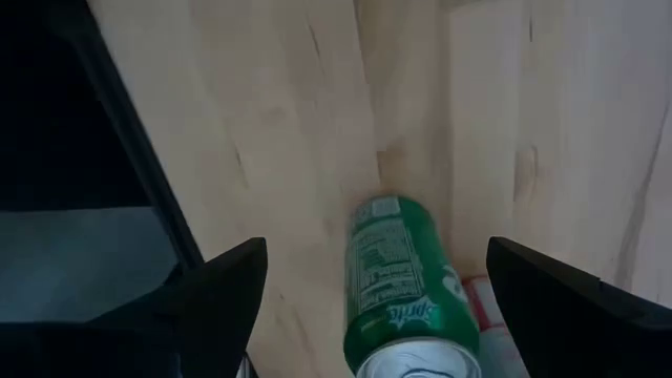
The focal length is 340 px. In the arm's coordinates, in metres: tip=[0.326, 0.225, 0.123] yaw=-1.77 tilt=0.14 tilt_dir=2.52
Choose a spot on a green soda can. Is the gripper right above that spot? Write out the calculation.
Green soda can: at (412, 327)
Spot straight below the gripper: (367, 127)
Error right in the image ≈ 0.019 m
Error up in the image ≈ -0.050 m
Image right, in the arm's axes = (cos(yaw), sin(yaw)) = (cos(-1.77), sin(-1.77)) = (-0.198, -0.980)
Image up, in the arm's axes = (-sin(yaw), cos(yaw)) = (0.980, -0.198)
Move = error right * image right + error up * image up = 0.019 * (-0.198, -0.980) + (-0.050) * (0.980, -0.198) = (-0.053, -0.009) m
New position = tip + move = (0.326, 0.225) + (-0.053, -0.009) = (0.273, 0.216) m
Distance to move = sqrt((-0.053)^2 + (-0.009)^2) = 0.054 m
Lined up (within 0.02 m)? 0.054 >= 0.02, so no
